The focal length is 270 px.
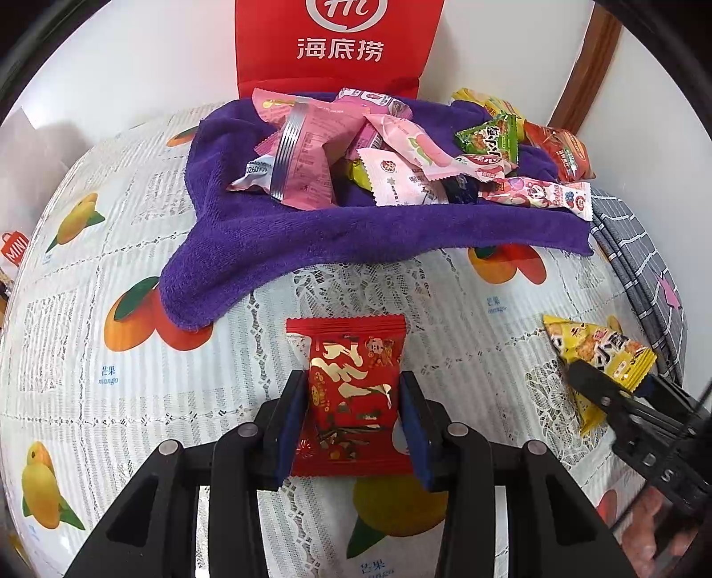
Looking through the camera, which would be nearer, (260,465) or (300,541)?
(260,465)

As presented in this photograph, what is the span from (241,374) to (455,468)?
0.10m

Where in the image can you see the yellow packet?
(588, 343)

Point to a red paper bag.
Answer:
(338, 45)

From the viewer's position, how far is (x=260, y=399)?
0.12 m

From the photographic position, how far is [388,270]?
0.530ft

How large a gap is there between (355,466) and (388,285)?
0.326ft

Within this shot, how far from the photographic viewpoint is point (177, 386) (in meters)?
0.11

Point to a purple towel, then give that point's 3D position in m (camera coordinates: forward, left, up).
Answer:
(276,249), at (0.130, 0.037, 0.029)

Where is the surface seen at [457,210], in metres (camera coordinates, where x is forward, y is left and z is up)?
(0.153, -0.066, 0.061)

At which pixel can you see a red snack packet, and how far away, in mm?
(352,351), 112 mm

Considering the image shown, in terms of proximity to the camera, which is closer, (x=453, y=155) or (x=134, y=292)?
(x=134, y=292)

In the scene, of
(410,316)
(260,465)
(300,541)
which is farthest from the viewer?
(410,316)

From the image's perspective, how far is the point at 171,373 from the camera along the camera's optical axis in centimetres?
11.7

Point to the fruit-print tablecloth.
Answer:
(134,400)

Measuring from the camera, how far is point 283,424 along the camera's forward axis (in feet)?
0.27

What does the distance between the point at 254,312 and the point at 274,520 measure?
105 mm

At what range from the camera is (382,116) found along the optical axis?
14.5cm

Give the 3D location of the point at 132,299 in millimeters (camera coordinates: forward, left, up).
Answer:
(131, 136, 6)

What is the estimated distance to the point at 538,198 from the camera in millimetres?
193

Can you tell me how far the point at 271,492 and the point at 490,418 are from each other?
11.9 centimetres

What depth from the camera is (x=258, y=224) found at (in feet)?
0.40
